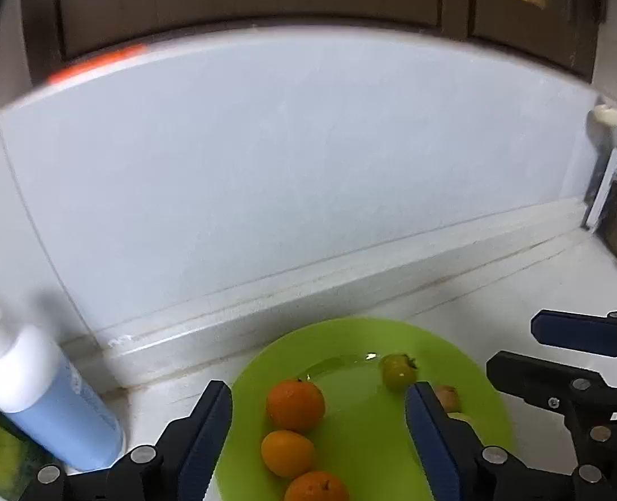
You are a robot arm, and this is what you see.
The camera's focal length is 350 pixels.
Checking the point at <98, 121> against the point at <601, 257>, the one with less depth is the point at <98, 121>.
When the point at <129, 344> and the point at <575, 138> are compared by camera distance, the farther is the point at <575, 138>.
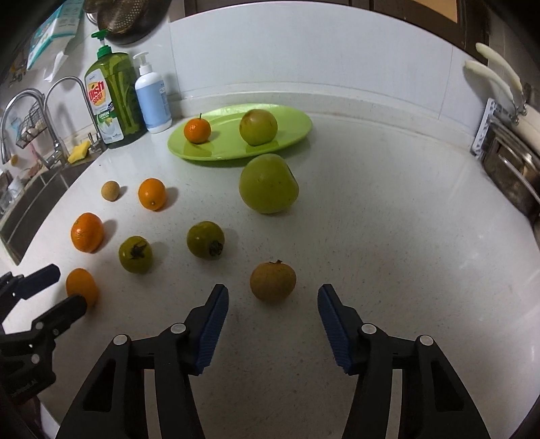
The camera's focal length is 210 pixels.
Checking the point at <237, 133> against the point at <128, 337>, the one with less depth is the point at <128, 337>.
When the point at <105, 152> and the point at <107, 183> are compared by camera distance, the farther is the point at <105, 152>.
